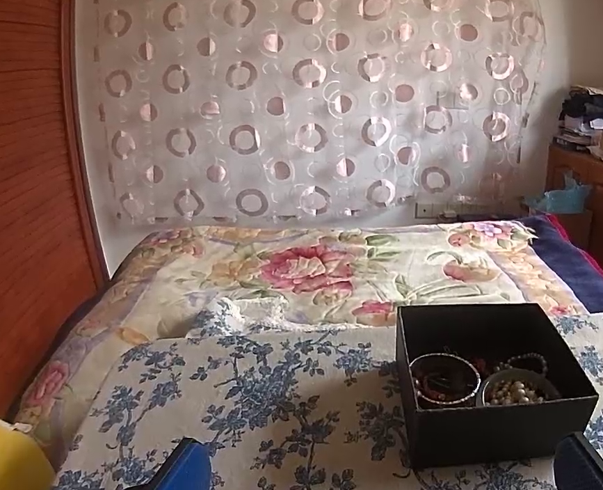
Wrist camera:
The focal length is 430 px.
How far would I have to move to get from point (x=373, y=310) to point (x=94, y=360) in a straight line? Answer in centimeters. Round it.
63
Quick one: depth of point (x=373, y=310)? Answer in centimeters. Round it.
98
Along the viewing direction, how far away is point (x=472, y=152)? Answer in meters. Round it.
2.05
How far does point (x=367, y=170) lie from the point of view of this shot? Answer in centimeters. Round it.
214
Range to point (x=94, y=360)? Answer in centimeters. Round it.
76
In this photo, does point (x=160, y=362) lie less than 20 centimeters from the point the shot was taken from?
no
